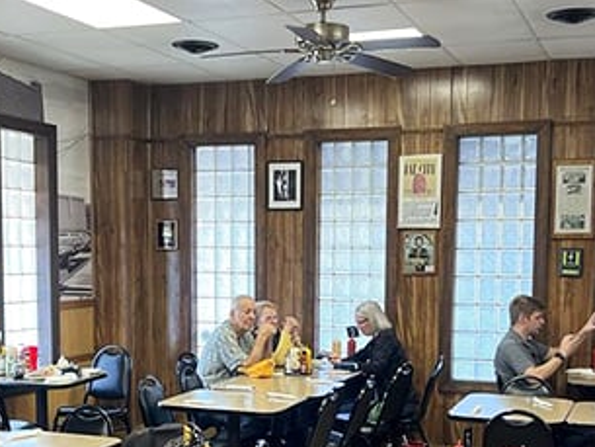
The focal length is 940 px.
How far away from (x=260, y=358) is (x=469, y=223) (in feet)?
6.78

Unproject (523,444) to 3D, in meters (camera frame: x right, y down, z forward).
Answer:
(1.12, 1.09, 4.62)

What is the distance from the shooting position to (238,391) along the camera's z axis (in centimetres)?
578

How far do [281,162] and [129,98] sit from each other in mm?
1398

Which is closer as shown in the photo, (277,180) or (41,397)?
(41,397)

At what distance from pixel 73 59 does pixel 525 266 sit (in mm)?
3772

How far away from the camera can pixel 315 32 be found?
16.9 feet

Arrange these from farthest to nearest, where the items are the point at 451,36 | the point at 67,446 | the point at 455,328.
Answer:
the point at 455,328 > the point at 451,36 > the point at 67,446

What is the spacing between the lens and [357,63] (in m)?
5.67

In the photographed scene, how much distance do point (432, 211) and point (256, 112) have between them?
5.61 ft

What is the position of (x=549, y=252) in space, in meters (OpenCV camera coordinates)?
(1.91, 0.23, 7.26)

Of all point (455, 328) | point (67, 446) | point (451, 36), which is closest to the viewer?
point (67, 446)

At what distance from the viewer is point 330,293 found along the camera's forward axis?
7881 mm

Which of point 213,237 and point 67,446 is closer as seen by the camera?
point 67,446

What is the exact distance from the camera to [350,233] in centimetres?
786

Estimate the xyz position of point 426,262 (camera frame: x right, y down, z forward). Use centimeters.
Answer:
(102, 32, 756)

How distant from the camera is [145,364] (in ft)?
26.8

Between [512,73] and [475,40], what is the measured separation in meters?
0.95

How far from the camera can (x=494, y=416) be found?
4.89 meters

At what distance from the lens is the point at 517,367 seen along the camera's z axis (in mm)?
5838

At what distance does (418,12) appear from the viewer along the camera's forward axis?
574 cm

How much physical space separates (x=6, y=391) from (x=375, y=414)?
8.13 feet

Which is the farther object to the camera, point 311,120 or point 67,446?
point 311,120
